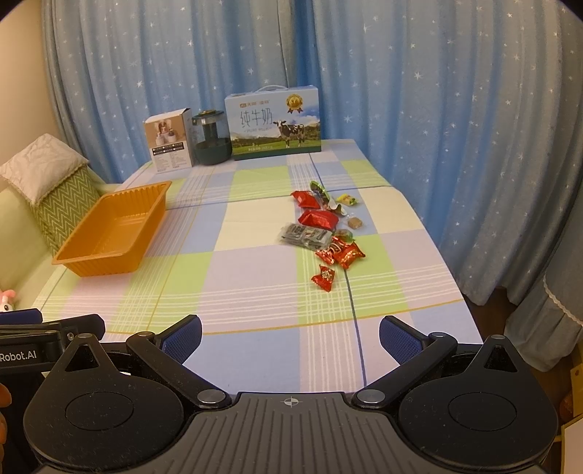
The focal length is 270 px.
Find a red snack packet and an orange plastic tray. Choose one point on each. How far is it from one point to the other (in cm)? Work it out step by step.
Red snack packet: at (323, 219), depth ≈ 47.1 cm
Orange plastic tray: at (110, 242), depth ≈ 51.8 cm
Difference in the image plane ≈ 46.5 cm
Depth difference = 51.8 − 47.1 = 4.7 cm
Total distance = √(difference in the image plane² + depth difference²) = √(46.5² + 4.7²) = 46.7 cm
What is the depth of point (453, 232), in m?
1.130
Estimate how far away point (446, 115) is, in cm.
78.4
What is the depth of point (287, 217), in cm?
53.3
